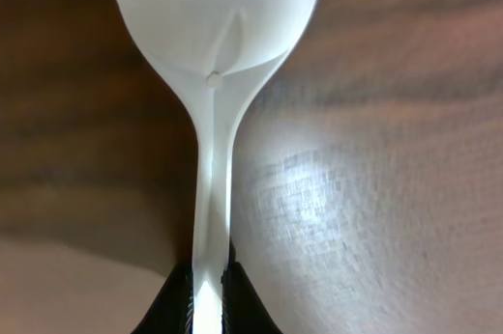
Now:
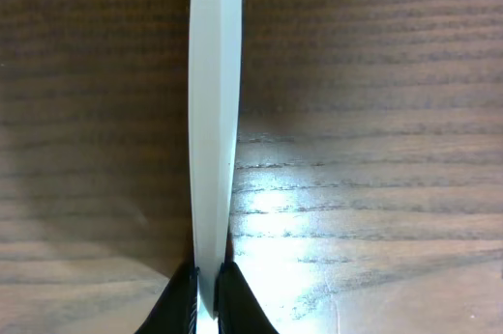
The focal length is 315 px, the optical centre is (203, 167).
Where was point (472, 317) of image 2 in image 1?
out of view
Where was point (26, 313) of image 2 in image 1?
out of view
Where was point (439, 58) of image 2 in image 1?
out of view
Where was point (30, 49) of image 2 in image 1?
out of view
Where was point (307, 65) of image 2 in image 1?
out of view
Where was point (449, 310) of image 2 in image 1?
out of view
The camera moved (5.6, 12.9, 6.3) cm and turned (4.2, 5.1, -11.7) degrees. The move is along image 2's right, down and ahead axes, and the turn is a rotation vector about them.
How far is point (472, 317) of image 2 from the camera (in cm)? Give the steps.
Same point in image 1: out of view, so can't triangulate
Depth by eye ≈ 11.1 cm
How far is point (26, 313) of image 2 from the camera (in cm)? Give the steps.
Same point in image 1: out of view, so can't triangulate
Depth by eye ≈ 10.3 cm
